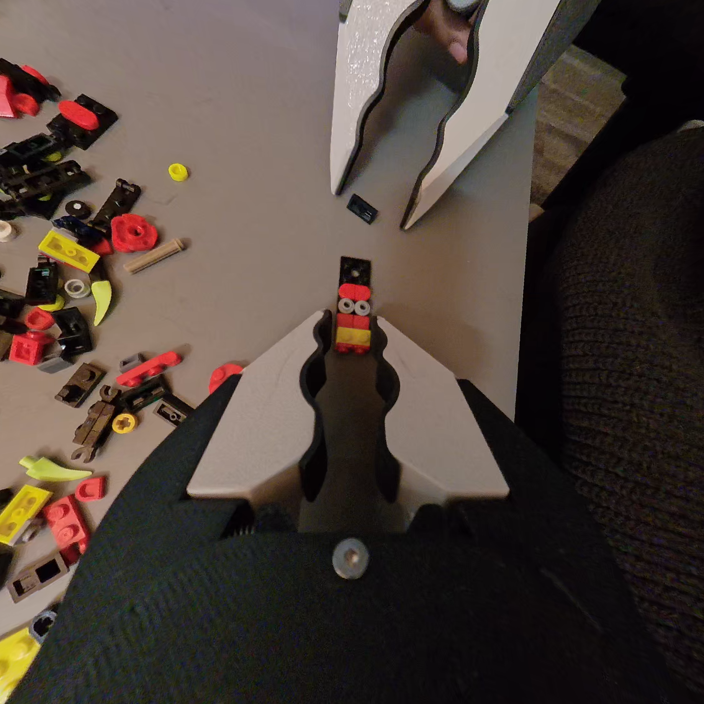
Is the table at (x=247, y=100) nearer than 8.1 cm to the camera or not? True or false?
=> False
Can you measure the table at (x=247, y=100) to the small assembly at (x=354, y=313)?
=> ~13.5 cm
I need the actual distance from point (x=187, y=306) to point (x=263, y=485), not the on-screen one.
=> ~10.5 cm
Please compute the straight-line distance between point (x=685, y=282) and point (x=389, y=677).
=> ~18.8 cm
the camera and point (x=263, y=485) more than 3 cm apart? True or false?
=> True
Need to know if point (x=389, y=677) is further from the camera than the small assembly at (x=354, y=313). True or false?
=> False
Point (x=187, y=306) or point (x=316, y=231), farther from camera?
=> Point (x=316, y=231)
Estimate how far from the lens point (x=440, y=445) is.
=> ~7.4 cm
